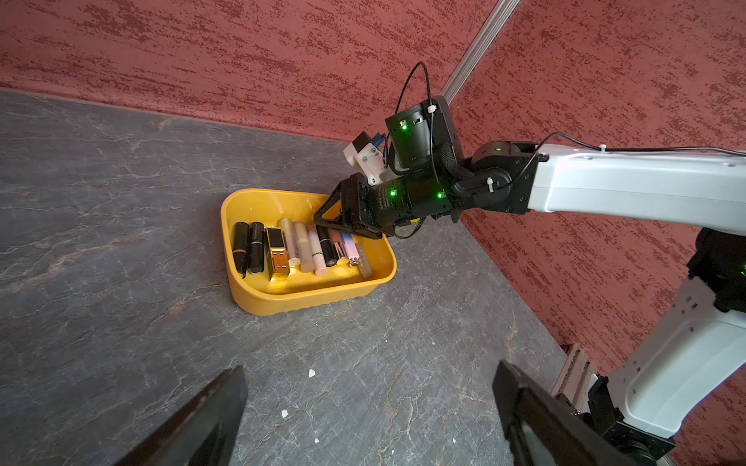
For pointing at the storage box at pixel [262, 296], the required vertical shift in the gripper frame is down.
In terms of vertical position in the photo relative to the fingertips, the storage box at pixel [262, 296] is further up.
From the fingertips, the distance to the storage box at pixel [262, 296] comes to 8 inches.
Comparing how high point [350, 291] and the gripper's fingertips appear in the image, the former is higher.
